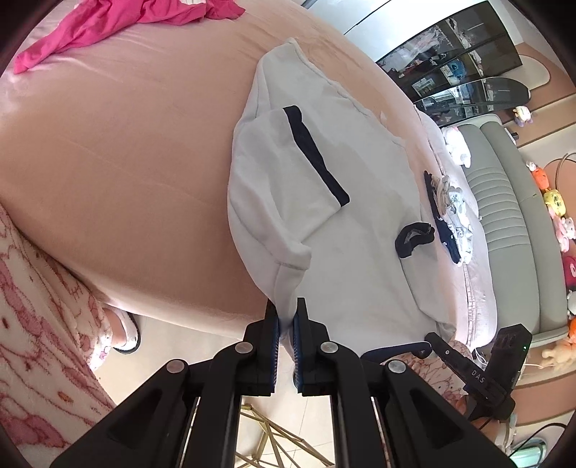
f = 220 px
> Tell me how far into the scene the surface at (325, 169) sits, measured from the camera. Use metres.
0.207 metres
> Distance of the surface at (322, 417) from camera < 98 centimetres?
yes
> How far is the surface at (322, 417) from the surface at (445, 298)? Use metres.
0.635 metres
